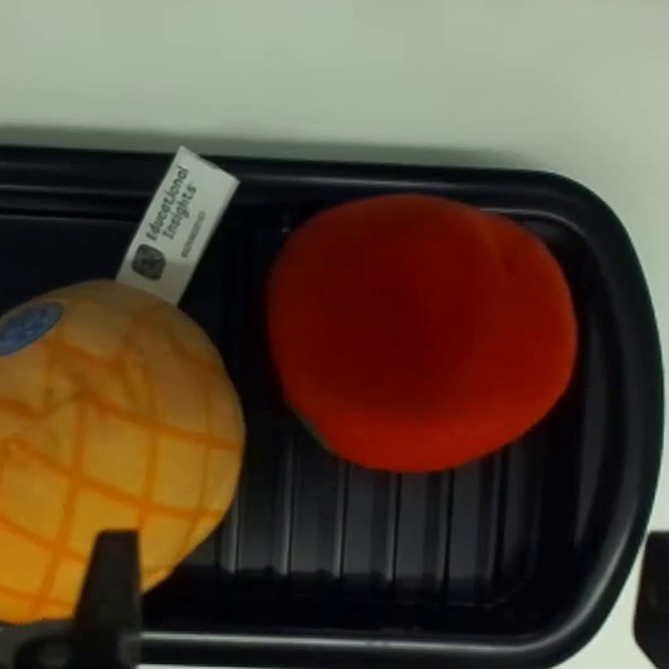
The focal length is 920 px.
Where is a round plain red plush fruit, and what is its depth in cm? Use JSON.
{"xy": [423, 317], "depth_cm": 23.0}
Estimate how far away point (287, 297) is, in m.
0.25
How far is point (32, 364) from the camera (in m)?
0.23
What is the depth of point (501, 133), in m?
0.29
